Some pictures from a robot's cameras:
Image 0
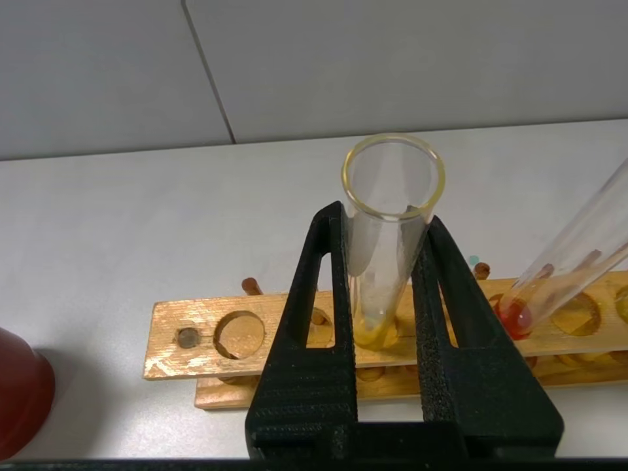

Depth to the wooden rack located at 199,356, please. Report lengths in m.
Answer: It's about 0.188 m away.
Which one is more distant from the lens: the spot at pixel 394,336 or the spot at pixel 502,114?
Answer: It would be the spot at pixel 502,114.
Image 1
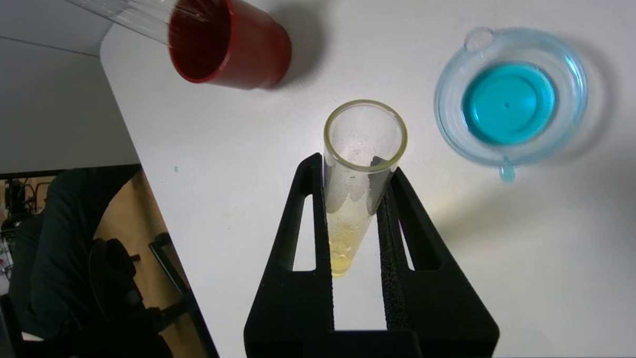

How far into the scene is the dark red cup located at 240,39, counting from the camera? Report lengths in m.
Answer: Looks like 0.272 m.
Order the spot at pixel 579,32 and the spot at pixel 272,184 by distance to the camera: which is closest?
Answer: The spot at pixel 579,32 sits closer.
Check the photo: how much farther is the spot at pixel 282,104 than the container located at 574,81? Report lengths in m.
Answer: The spot at pixel 282,104 is 0.128 m farther back.
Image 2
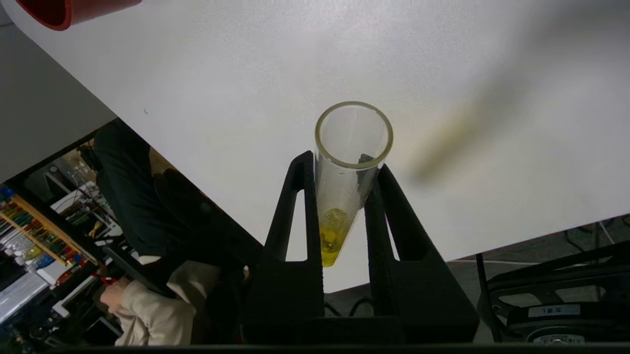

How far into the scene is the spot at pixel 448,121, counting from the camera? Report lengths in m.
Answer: Roughly 0.219 m.
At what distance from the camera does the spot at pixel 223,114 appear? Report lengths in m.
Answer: I'd estimate 0.336 m.
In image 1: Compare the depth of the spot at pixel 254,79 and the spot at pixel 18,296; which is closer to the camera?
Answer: Closer: the spot at pixel 254,79
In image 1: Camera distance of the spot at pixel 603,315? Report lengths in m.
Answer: I'd say 0.236 m.
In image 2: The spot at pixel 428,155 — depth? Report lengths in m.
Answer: The camera is 0.242 m from the spot at pixel 428,155.
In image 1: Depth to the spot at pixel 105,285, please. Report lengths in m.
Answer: Roughly 1.005 m.
